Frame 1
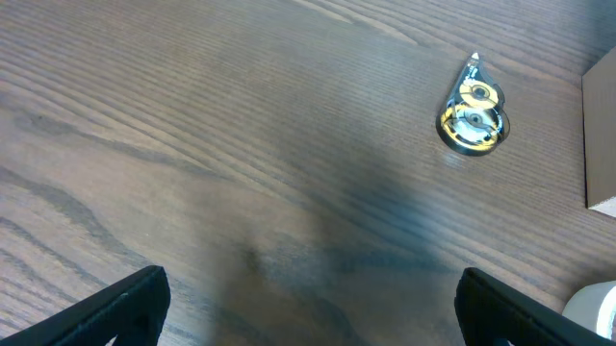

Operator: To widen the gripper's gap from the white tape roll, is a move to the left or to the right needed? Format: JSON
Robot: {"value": "left"}
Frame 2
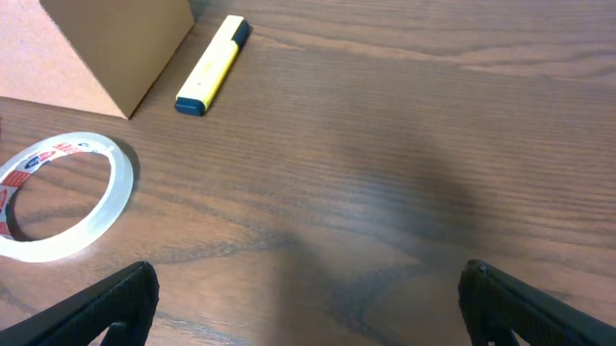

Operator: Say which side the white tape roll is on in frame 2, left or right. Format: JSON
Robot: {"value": "left"}
